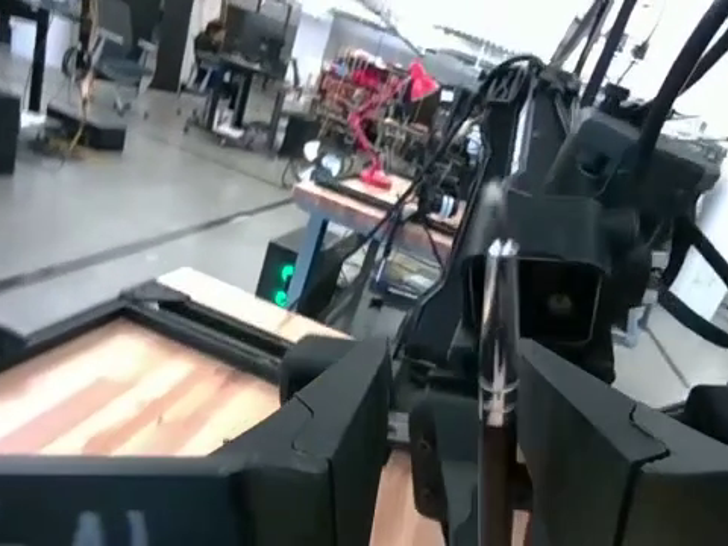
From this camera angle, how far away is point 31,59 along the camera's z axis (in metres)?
3.925

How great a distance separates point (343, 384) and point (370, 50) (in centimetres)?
504.6

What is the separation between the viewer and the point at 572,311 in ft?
0.546

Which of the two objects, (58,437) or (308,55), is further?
(308,55)

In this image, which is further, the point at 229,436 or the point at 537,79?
the point at 229,436

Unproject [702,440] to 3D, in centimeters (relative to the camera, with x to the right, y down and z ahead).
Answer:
(4.4, 2.2, 5.9)

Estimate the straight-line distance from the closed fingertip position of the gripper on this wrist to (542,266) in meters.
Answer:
0.066

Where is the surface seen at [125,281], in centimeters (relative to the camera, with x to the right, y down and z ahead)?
(-112.9, 4.1, 245.3)

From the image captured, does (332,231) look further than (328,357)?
Yes

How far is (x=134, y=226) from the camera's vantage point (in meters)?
3.074

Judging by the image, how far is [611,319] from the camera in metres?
0.165

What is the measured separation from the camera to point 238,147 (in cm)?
556.7

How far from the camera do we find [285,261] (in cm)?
203.9

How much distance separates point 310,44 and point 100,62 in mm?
1882

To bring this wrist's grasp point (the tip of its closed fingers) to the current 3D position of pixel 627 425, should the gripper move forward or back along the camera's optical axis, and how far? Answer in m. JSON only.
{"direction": "back", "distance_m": 0.044}

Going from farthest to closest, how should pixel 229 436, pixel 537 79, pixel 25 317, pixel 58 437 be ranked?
1. pixel 25 317
2. pixel 229 436
3. pixel 58 437
4. pixel 537 79

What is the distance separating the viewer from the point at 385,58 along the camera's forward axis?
15.150 feet

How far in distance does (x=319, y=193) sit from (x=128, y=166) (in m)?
3.119

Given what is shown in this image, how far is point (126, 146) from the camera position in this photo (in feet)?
15.345

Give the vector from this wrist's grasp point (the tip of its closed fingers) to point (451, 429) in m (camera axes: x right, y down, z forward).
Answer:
(0.007, 0.032, 0.051)

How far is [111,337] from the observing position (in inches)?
23.13

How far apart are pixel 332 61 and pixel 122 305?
471.9 centimetres

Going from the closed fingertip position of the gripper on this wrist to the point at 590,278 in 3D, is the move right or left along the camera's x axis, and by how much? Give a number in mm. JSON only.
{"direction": "right", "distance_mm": 53}

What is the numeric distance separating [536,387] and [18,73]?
4859 mm

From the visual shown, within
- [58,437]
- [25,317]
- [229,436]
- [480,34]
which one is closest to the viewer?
[58,437]

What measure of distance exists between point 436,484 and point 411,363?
34.9 cm

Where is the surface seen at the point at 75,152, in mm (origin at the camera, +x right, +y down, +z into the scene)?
(-2192, -920, 3973)
